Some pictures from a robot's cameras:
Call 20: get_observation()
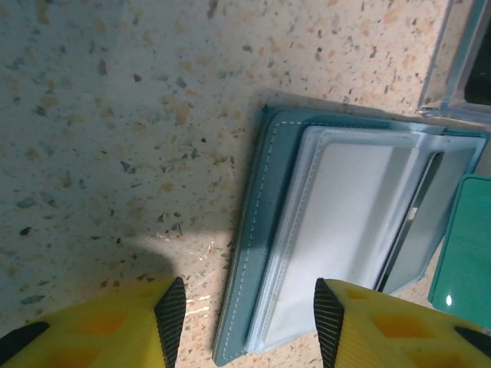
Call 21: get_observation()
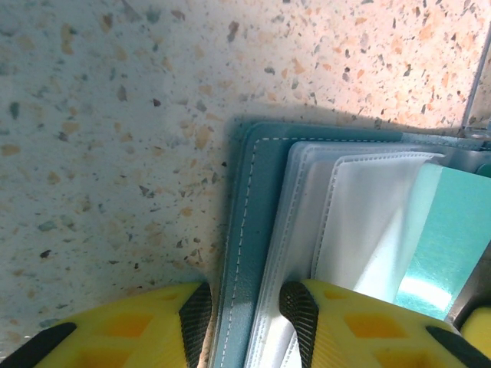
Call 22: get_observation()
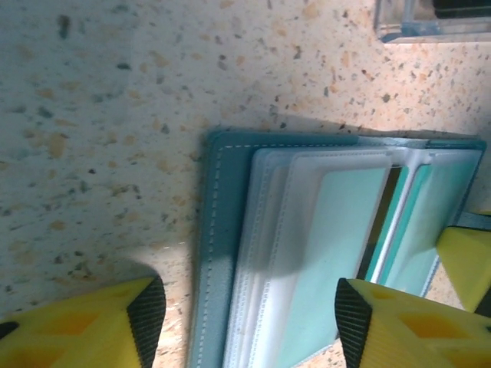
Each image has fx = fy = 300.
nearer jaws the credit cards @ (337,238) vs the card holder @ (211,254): The card holder
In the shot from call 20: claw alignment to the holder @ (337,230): Right: 1.3 inches, then up: 0.3 inches
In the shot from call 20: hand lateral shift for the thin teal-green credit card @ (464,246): Right: 4.8 inches
